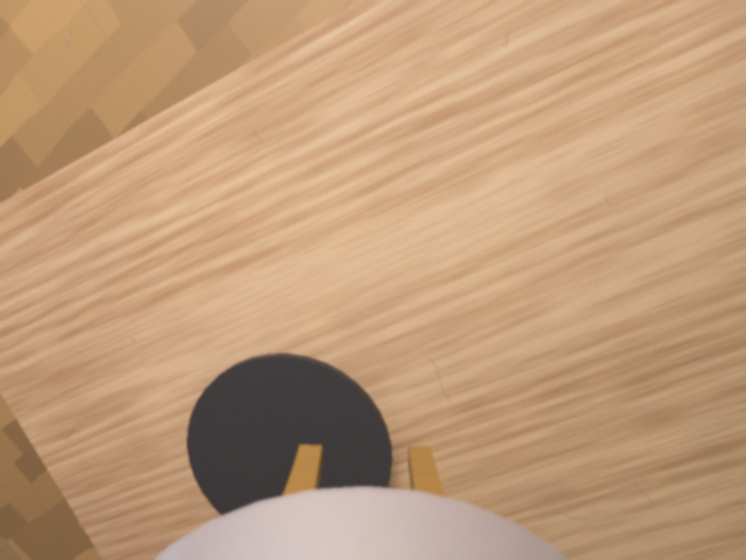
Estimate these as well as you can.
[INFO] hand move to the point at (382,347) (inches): right by 0.3, then up by 0.2, then forward by 2.4
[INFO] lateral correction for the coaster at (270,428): left
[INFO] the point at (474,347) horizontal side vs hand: right
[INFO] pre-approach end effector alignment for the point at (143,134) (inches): left by 3.4, then up by 3.4
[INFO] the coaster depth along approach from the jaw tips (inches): 2.4
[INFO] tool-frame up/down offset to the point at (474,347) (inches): up by 0.3
